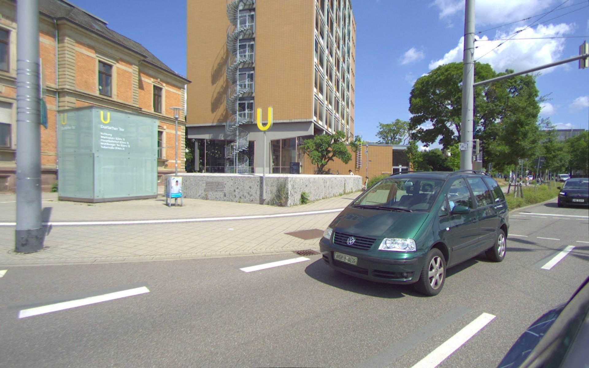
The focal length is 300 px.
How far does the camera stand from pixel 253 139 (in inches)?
1539

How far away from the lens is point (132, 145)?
1510 centimetres

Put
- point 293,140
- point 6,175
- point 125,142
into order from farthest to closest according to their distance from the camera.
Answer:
point 293,140 → point 6,175 → point 125,142

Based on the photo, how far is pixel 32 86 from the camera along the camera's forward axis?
616 centimetres

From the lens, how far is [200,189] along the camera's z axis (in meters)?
16.2

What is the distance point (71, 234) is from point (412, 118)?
191ft

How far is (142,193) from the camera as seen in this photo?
51.5 feet

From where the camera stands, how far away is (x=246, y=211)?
11.9 metres

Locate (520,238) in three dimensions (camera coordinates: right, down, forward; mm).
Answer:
(6190, 1508, 8189)

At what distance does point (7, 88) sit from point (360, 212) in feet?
73.6

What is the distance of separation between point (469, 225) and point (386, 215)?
141 centimetres

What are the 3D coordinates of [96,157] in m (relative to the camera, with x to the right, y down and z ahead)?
(-8.66, -0.99, 13.57)

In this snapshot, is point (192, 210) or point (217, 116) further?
point (217, 116)

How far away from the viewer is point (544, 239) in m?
7.98

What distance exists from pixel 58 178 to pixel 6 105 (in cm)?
746

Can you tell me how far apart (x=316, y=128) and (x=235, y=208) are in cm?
3079

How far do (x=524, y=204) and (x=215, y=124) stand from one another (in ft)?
111

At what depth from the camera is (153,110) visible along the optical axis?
28779 millimetres

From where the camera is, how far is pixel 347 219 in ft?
16.3

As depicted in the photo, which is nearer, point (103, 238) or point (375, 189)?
point (375, 189)

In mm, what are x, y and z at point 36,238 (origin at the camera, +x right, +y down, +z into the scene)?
(-5203, 1151, 6250)

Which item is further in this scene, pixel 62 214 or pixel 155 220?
pixel 62 214

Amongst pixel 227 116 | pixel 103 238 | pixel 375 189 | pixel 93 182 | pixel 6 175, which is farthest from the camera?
pixel 227 116
